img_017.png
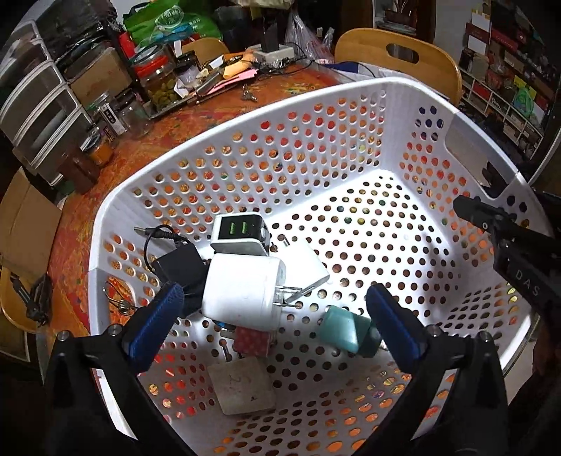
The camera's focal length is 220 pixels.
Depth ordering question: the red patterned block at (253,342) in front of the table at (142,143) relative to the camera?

yes

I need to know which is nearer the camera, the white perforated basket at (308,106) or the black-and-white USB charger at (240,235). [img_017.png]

the white perforated basket

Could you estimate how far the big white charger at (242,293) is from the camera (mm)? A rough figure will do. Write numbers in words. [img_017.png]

one hundred fifty-two millimetres

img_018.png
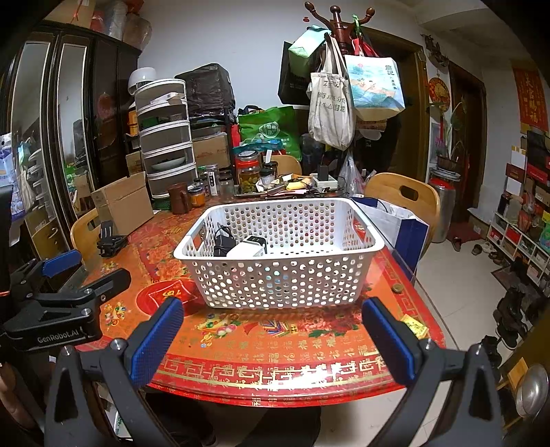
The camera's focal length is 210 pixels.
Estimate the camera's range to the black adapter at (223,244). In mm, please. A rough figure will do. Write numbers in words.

four hundred thirty-eight millimetres

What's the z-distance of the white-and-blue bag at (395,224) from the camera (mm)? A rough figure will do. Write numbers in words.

six hundred fifty-three millimetres

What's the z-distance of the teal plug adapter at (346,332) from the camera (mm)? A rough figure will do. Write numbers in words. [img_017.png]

one hundred fifty millimetres

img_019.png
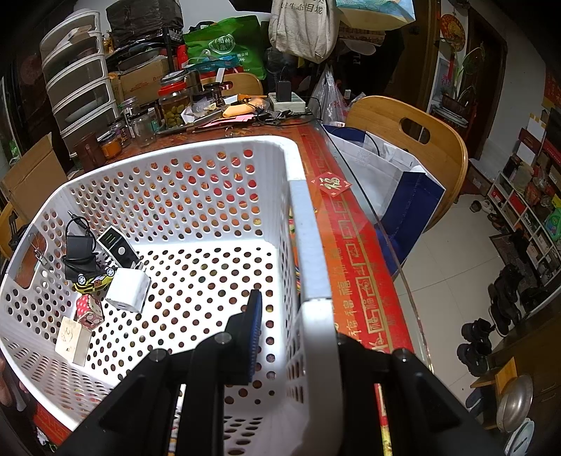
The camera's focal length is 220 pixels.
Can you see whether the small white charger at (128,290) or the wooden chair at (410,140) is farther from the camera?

the wooden chair

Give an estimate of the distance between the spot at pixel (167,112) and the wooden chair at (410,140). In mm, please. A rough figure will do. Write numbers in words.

six hundred seventy-eight millimetres

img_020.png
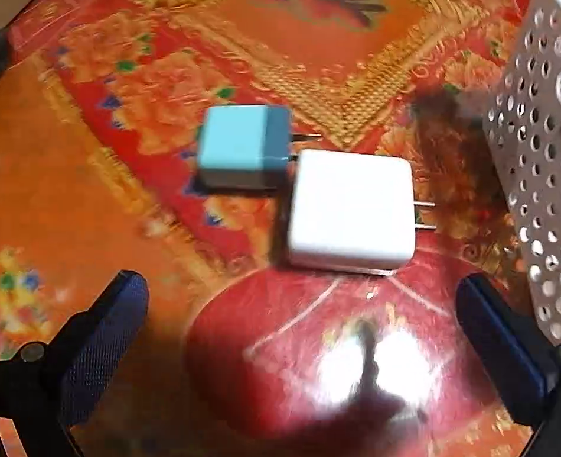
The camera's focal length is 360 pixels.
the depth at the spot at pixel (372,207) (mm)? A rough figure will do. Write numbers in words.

one hundred seventy millimetres

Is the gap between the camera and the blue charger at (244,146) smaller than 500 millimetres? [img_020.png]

yes

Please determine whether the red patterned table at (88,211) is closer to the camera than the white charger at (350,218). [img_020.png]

no

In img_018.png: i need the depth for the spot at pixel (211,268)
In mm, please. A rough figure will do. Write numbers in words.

two hundred eighty-five millimetres

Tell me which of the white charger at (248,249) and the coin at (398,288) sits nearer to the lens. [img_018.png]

the coin

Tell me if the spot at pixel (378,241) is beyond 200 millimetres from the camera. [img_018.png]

yes

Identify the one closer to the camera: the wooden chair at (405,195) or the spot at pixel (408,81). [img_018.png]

the wooden chair at (405,195)

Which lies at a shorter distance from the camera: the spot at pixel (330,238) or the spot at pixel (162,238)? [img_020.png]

the spot at pixel (330,238)

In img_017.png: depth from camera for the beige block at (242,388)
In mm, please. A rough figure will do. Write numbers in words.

one hundred forty-two millimetres

